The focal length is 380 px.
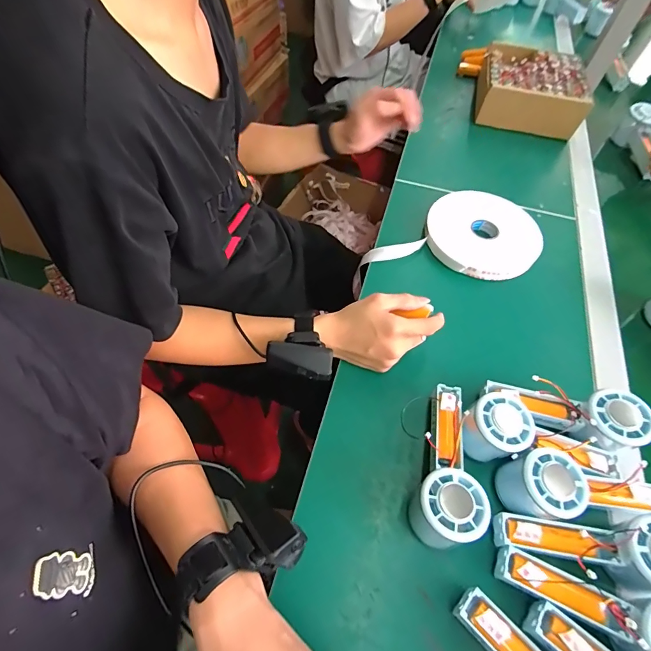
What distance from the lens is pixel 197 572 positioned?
0.261m

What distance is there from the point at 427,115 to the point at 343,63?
33.9 centimetres

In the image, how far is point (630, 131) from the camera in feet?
2.347

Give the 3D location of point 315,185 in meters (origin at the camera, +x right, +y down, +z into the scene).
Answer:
(-0.035, -0.491, 1.328)

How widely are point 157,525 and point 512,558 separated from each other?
300 mm

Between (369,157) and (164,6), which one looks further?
(369,157)

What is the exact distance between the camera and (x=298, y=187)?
4.043 ft

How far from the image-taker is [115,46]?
0.286 meters

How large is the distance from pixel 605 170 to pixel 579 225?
0.311m

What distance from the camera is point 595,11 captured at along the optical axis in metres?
1.014

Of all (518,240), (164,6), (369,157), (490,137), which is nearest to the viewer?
(164,6)

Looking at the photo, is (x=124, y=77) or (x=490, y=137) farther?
(x=490, y=137)

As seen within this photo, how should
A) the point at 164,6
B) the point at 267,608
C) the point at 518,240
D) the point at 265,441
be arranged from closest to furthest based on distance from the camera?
the point at 267,608 → the point at 164,6 → the point at 518,240 → the point at 265,441

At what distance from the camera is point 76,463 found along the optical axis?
24.1 centimetres

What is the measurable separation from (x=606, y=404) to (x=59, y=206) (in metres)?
0.523

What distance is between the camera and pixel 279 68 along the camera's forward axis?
1.367 meters

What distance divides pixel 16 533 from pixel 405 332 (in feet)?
1.090

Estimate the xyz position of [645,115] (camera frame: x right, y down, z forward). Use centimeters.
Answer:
(59.1, -38.7, 69.9)

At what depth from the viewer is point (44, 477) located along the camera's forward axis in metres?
0.211

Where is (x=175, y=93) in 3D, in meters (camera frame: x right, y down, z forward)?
(-0.136, -0.211, 0.344)

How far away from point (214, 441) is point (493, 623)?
2.478ft

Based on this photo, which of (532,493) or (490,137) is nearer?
(532,493)

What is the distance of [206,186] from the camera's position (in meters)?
0.408
